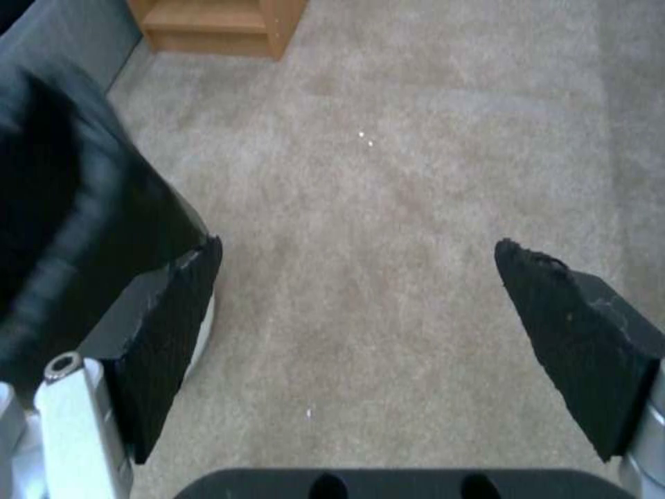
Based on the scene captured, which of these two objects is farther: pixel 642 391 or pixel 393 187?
pixel 393 187

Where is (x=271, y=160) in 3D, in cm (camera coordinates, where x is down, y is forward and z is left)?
(-14.1, 68.8, 12.7)

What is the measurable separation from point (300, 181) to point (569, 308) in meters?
0.588

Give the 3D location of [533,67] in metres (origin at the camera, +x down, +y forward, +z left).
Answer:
(-0.286, 0.692, -0.410)

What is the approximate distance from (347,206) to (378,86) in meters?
0.257

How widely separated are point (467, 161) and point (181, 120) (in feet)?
2.082

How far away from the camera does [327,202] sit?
620mm

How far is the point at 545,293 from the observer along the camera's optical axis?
0.319 ft

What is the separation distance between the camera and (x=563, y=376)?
0.093 m

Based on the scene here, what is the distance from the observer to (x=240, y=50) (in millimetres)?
862

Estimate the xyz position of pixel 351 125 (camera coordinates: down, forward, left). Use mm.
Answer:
(-198, 699, -37)

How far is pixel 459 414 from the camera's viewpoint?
0.436 metres

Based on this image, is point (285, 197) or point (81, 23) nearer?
point (285, 197)

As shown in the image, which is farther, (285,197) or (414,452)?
(285,197)

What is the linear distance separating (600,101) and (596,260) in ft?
0.906

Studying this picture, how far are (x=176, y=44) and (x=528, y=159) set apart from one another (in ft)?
2.886

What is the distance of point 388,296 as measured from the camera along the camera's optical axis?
20.52 inches

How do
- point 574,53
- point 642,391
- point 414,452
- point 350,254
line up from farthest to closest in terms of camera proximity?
point 574,53 > point 350,254 > point 414,452 > point 642,391

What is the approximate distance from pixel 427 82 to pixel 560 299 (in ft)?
2.305

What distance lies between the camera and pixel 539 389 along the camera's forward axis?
434 millimetres

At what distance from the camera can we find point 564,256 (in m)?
0.505

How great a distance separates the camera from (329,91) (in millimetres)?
756

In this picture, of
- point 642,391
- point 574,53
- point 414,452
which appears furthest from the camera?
point 574,53
